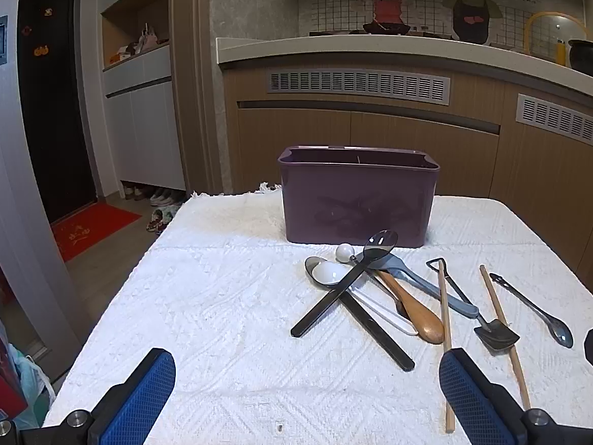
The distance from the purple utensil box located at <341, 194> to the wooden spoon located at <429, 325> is eighteen centimetres.
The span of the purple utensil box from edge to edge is eighteen centimetres.
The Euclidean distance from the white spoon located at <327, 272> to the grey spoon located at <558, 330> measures twenty-six centimetres.
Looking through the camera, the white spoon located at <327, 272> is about thirty-three centimetres away.
